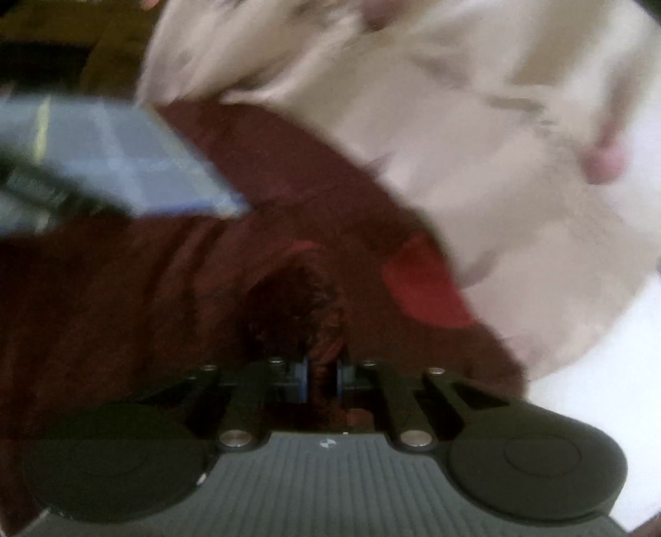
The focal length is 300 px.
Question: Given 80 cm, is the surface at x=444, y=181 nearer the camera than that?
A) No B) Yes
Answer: B) Yes

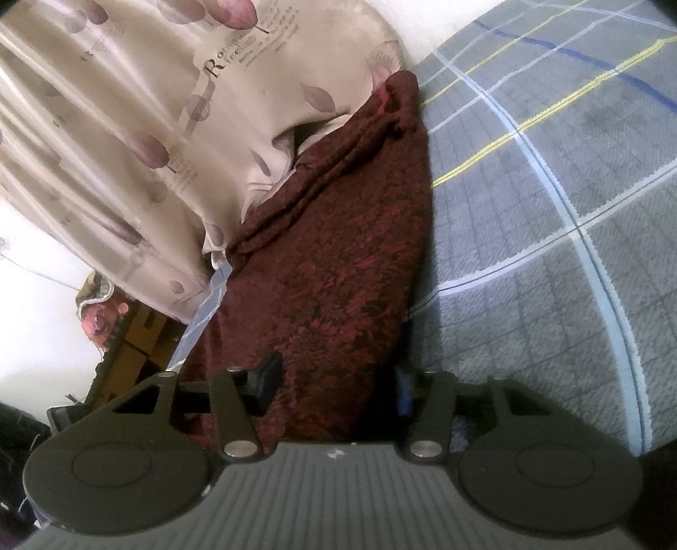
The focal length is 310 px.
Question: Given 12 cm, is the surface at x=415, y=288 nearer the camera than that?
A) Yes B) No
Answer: B) No

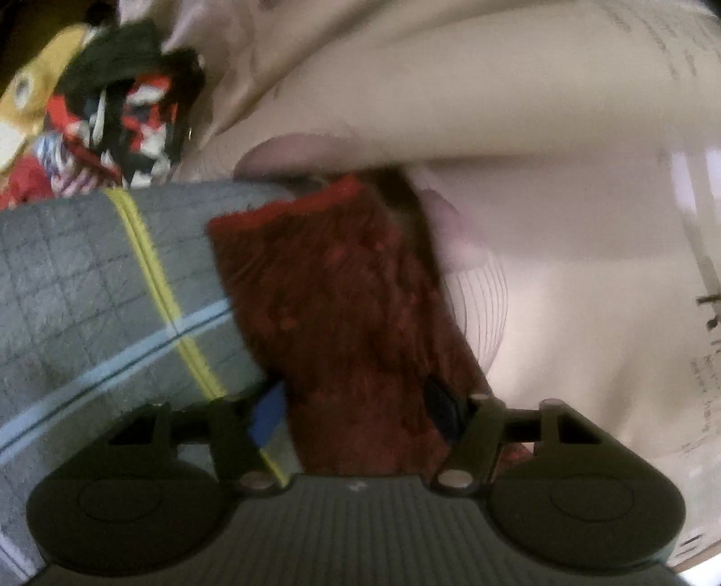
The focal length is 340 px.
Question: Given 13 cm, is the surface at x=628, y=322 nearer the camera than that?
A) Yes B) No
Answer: B) No

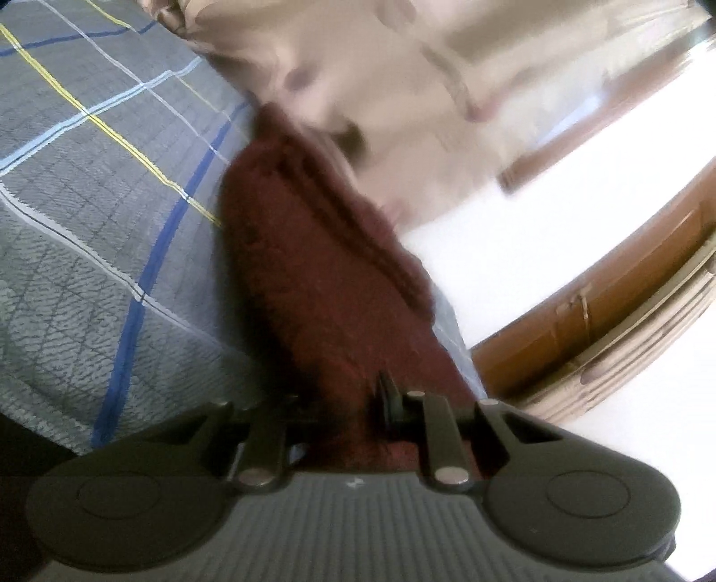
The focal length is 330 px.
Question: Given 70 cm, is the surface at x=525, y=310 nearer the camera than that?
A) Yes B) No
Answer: B) No

